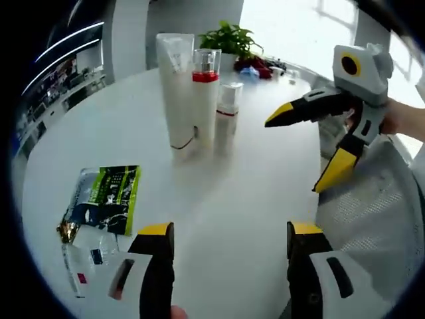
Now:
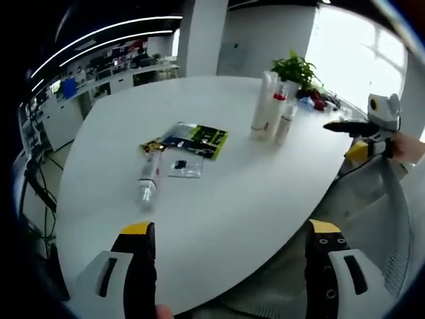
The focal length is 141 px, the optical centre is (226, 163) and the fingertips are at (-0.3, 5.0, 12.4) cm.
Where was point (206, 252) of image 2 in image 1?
out of view
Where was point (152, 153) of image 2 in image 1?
[65, 246]
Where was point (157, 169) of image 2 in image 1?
[79, 276]
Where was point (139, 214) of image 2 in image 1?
out of view
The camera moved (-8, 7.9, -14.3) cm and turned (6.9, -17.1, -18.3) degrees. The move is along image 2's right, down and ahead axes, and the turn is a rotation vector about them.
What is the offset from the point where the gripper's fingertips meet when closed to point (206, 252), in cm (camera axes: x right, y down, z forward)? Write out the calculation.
Same point in image 1: out of view, so can't triangulate
Depth by eye ~ 16.5 cm
Right of the camera ~ -2.8 cm
Down from the camera ~ 12.2 cm
Offset = (right, down, depth) - fingertips = (-2.8, 12.2, 16.5) - (-0.3, 5.0, 12.4) = (-2.5, 7.2, 4.1) cm
Would closing now pinch that exact spot? no
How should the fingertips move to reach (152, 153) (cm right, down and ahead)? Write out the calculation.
Same point in image 1: (65, 246)
Lens distortion: too large to triangulate
Depth by eye ~ 25.0 cm
Right of the camera ~ -14.6 cm
Down from the camera ~ -2.1 cm
Offset = (right, down, depth) - fingertips = (-14.6, -2.1, 25.0) - (-0.3, 5.0, 12.4) = (-14.3, -7.1, 12.6) cm
Would closing now pinch that exact spot? no
